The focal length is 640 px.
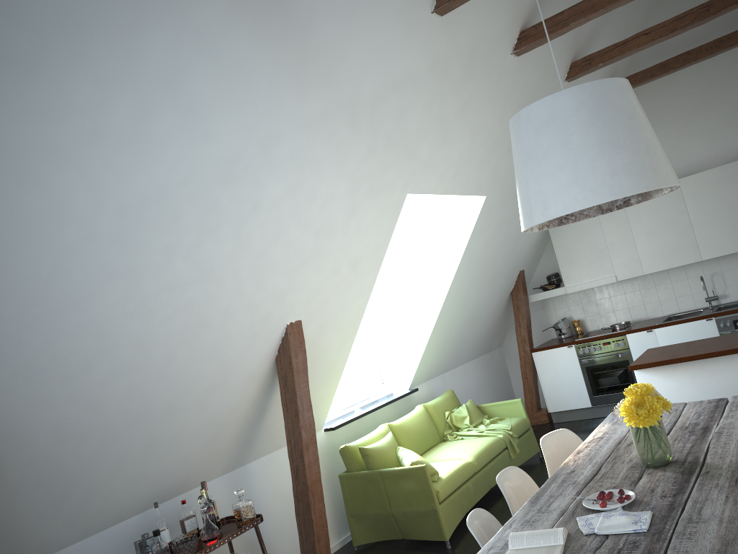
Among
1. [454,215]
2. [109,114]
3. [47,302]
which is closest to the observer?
[109,114]

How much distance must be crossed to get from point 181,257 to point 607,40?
17.4 ft

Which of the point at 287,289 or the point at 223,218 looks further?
the point at 287,289

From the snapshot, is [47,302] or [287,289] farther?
[287,289]

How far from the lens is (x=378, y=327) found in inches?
267

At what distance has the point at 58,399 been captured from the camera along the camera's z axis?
3.05 metres

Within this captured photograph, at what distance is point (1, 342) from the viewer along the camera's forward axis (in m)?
2.68

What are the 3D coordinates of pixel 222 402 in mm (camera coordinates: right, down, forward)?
(-946, 806, 4122)

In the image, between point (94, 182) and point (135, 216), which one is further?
point (135, 216)

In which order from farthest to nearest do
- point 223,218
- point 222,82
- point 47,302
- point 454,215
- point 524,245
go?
point 524,245 → point 454,215 → point 223,218 → point 222,82 → point 47,302

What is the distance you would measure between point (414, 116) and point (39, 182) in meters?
2.57

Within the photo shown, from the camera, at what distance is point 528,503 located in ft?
9.22

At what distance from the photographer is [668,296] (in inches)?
293

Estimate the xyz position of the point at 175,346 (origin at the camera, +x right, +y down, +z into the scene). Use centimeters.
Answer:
(-107, 38, 353)

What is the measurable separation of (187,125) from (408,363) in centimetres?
420

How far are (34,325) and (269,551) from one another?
8.97 ft

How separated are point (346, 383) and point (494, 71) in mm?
23241

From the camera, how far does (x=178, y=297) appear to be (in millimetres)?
3376

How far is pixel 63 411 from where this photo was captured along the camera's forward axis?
311cm

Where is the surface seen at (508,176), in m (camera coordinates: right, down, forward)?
(1.34, -0.97, 6.16)

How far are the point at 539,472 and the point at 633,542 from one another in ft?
12.7

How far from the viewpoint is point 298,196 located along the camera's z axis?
3786 mm

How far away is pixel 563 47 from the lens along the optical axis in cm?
581
